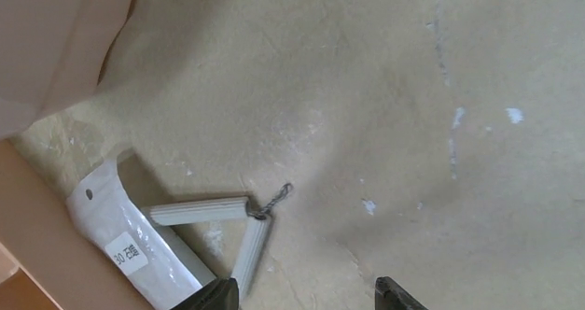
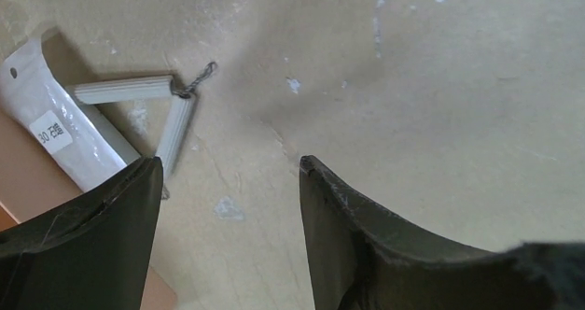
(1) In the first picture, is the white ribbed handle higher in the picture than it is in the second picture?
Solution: No.
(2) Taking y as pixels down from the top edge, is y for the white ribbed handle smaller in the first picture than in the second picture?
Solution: No.
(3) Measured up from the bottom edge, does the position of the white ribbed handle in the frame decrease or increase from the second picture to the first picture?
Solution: Decrease.
